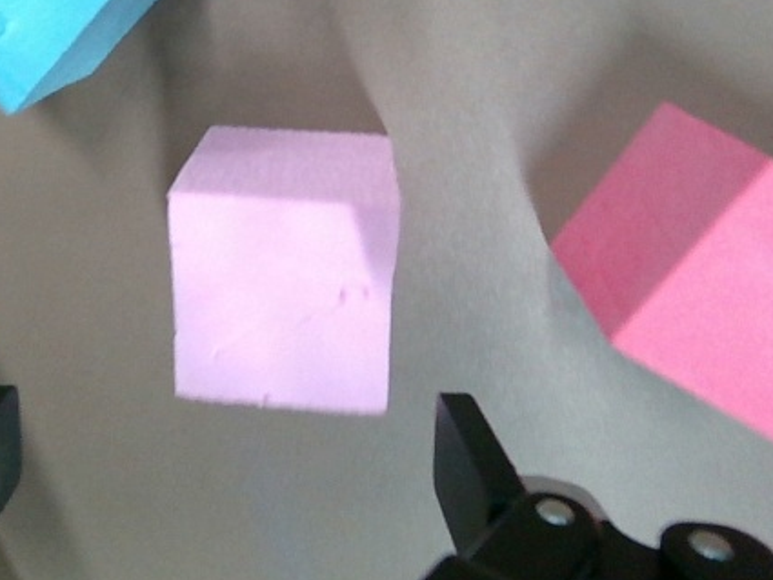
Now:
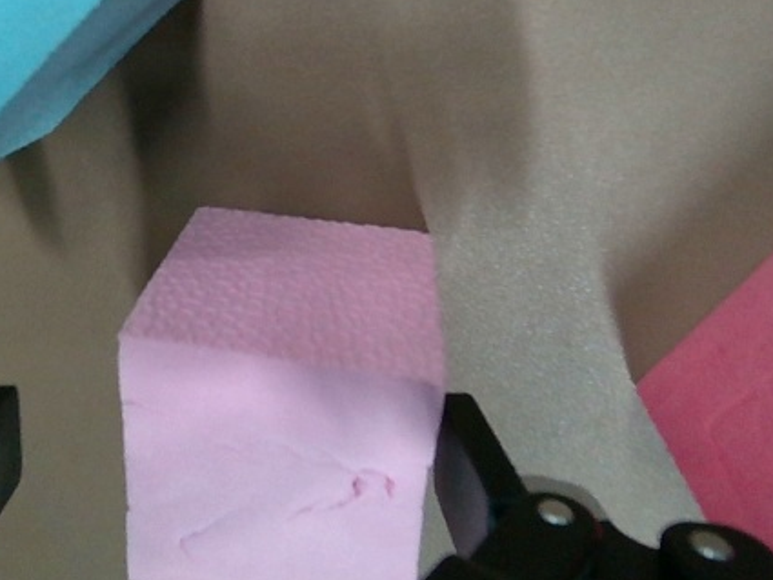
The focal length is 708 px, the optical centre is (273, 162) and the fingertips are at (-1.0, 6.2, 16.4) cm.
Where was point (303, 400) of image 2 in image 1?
[302, 232]
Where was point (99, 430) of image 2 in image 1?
[137, 299]
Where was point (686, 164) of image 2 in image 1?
[570, 69]
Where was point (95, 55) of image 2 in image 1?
out of view
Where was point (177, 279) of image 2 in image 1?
[203, 163]
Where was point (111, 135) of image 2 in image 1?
[138, 75]
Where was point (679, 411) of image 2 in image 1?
[579, 255]
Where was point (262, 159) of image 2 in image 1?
[255, 85]
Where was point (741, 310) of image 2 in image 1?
[617, 176]
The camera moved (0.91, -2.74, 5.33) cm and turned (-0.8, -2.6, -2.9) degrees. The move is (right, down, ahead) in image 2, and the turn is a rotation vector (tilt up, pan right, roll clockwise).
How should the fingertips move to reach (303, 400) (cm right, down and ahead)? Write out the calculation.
Same point in image 1: (302, 232)
Lens distortion: small
With the camera's turn undone = (302, 232) rotated by (0.8, 2.6, 2.9) degrees = (331, 224)
Parallax in y = 224 - 400 = -176 px
Pixels from centre = 224 - 162 = 62 px
Depth = (focal length * move down - pixels from centre * move ahead) / parallax = (708 * (-2.74) - 62 * 5.33) / (-176) = (-1939.92 - 330.46) / (-176) = -2270.38 / (-176) = 12.9 cm
Right of the camera = (x - centre x) * depth / focal length = (303 - 273) * 12.9 / 708 = 0.5 cm
Down from the camera = (y - centre y) * depth / focal length = (400 - 162) * 12.9 / 708 = 4.3 cm
From the fingertips = (right, down, depth) - fingertips = (0.5, 4.3, 12.9) - (-1.0, 6.2, 16.4) = (1.5, -1.9, -3.5) cm
Between the fingers? no
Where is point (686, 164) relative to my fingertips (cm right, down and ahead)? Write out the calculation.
Same point in image 1: (570, 69)
Lens distortion: small
With the camera's turn undone = (570, 69) rotated by (0.8, 2.6, 2.9) degrees = (614, 73)
Parallax in y = 73 - 164 = -91 px
Pixels from centre = 73 - 162 = -89 px
Depth = (focal length * move down - pixels from centre * move ahead) / parallax = (708 * (-2.74) - (-89) * 5.33) / (-91) = (-1939.92 - (-474.37)) / (-91) = -1465.55 / (-91) = 16.1 cm
Right of the camera: about 9.5 cm
Down from the camera: about 0.1 cm
From the fingertips = (right, down, depth) - fingertips = (9.5, 0.1, 16.1) - (-1.0, 6.2, 16.4) = (10.5, -6.1, -0.3) cm
Between the fingers? no
